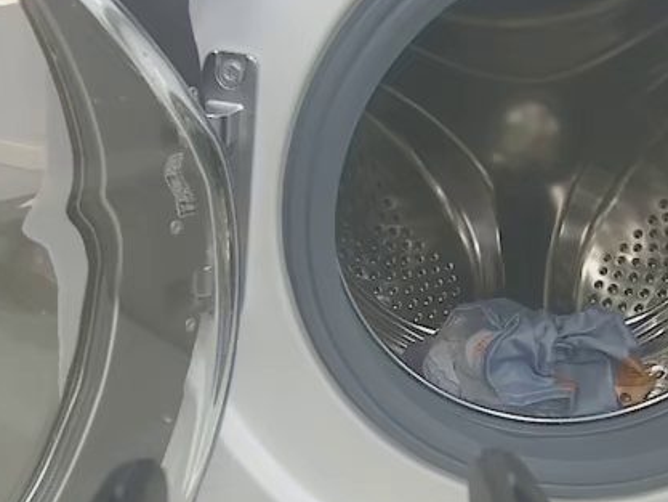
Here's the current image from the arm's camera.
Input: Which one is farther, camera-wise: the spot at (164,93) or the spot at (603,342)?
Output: the spot at (603,342)
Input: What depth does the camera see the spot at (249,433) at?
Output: 47.5 cm
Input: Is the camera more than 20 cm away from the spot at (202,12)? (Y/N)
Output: Y
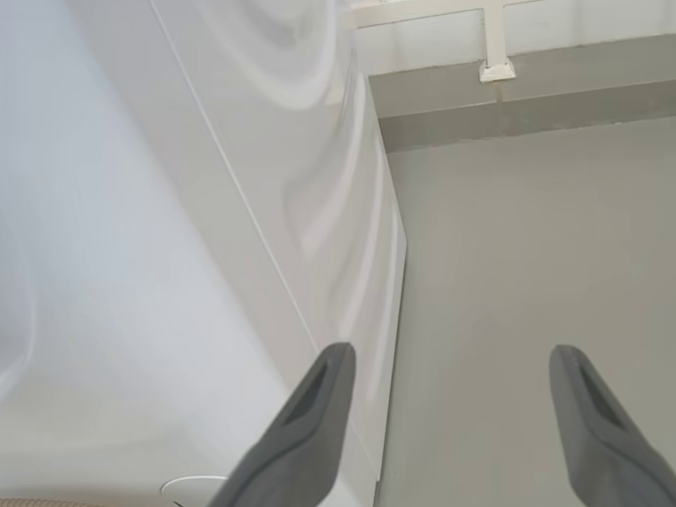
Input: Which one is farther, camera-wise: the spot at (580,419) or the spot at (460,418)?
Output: the spot at (460,418)
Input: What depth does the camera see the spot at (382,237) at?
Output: 60.7 cm
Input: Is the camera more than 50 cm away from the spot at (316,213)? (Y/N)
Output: N
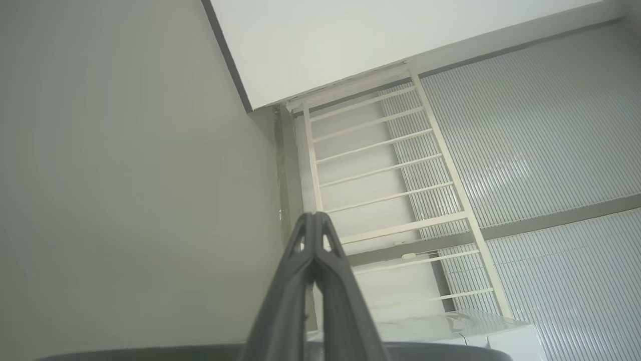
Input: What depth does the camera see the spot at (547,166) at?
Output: 127.8 cm
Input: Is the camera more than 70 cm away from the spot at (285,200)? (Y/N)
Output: Y
